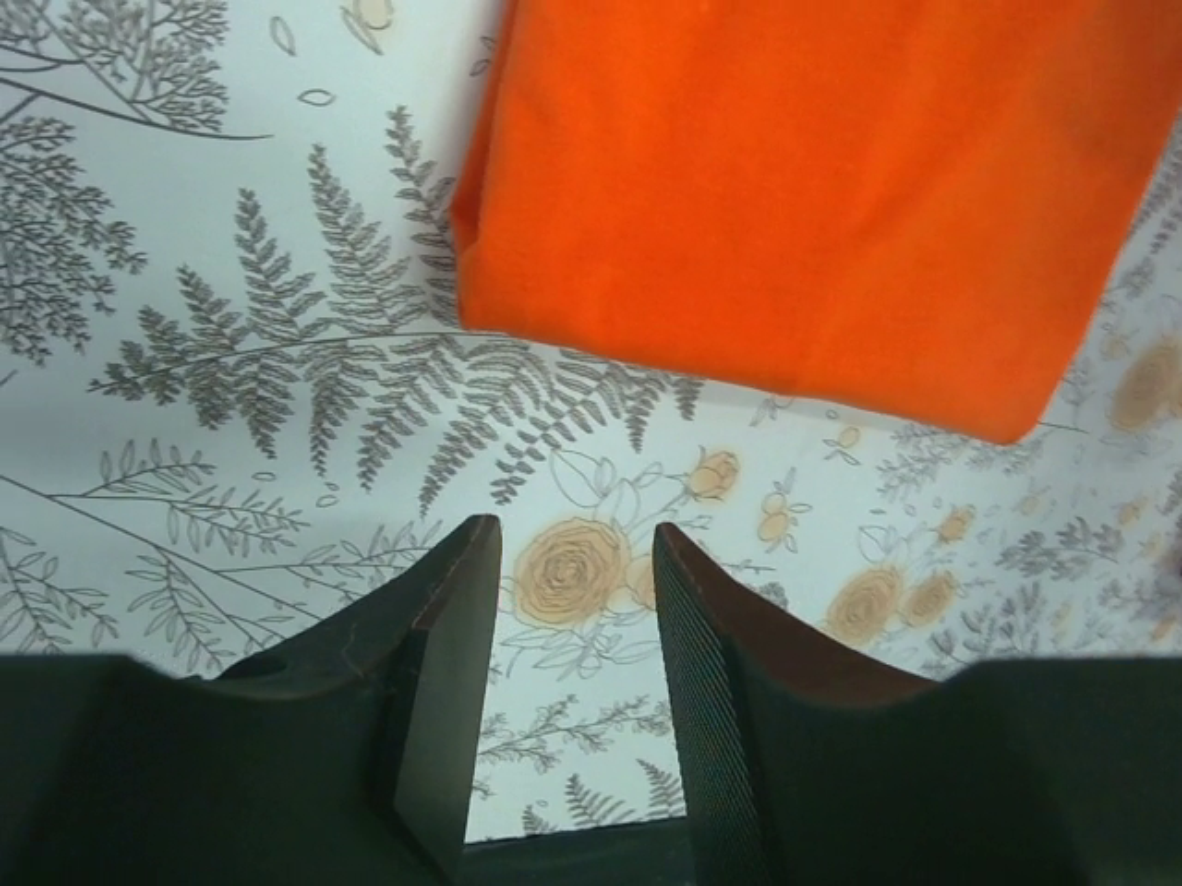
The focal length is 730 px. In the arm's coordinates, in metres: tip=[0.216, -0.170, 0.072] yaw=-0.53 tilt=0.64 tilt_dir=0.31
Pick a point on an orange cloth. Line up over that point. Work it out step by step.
Orange cloth: at (863, 203)
Where the gripper would land: (476, 438)
Gap right in the picture ≈ 0.102 m
Gap up in the picture ≈ 0.060 m
Picture right, in the arm's axes = (cos(yaw), sin(yaw)) = (cos(-0.53), sin(-0.53)) = (0.863, -0.506)
Picture up, in the arm's axes = (-sin(yaw), cos(yaw)) = (0.506, 0.863)
Move = gap right × picture right + gap up × picture up = 0.102 × (0.863, -0.506) + 0.060 × (0.506, 0.863) = (0.118, 0.000) m
New position = tip + move = (0.216, -0.170) + (0.118, 0.000) = (0.334, -0.170) m
Distance to move = √(0.118² + 0.000²) = 0.118 m
Lined up to begin with (within 0.02 m)? 0.118 ≥ 0.02, so no
